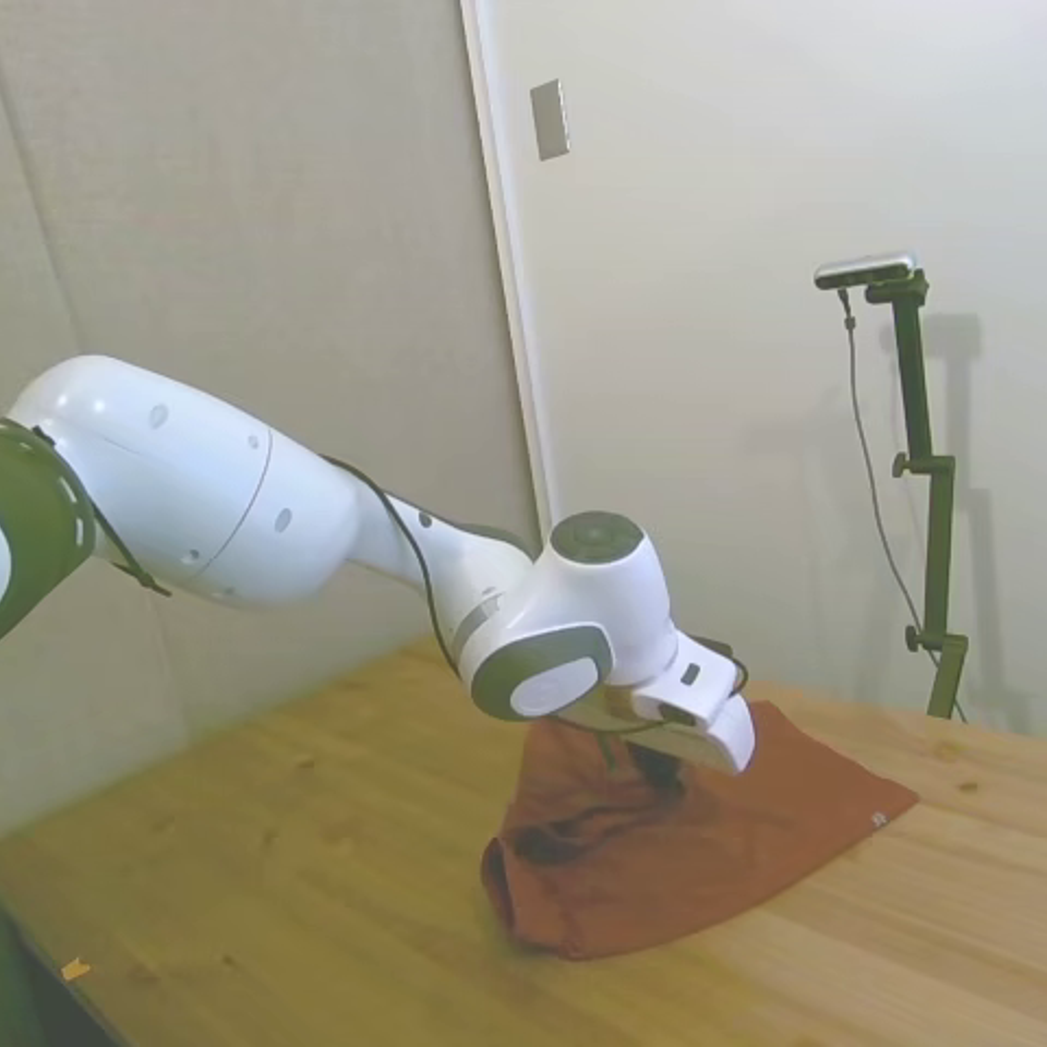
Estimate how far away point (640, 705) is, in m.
0.71
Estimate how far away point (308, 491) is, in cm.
50.6
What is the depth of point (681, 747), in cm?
76.2
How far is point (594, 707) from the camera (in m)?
0.80
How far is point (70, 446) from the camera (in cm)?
42.5
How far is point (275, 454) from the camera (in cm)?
49.7
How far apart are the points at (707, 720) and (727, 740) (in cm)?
3.3
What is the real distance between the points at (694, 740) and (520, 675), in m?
0.20
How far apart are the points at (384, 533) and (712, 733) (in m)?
0.31
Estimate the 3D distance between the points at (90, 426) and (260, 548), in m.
0.11
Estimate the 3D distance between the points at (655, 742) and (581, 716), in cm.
7.8
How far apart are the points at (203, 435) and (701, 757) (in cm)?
49.1
